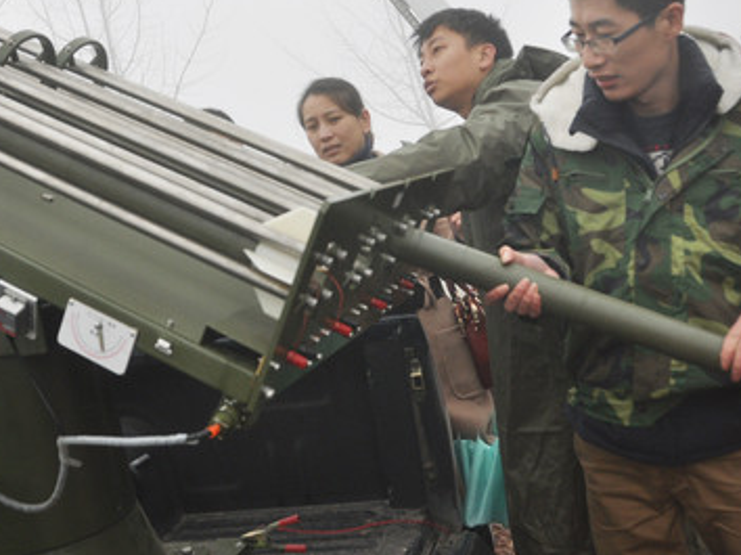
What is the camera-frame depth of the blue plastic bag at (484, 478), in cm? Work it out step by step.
Edges: (476, 439), (487, 525)
Physical size across the view ~ 34.5 cm
Size in the image = sqrt((487 - 476)**2 + (525 - 439)**2) = 87 px
Focal length ~ 790 px
Depth = focal length * physical size / size in the image = 790 * 34.5 / 87 = 313.3 cm
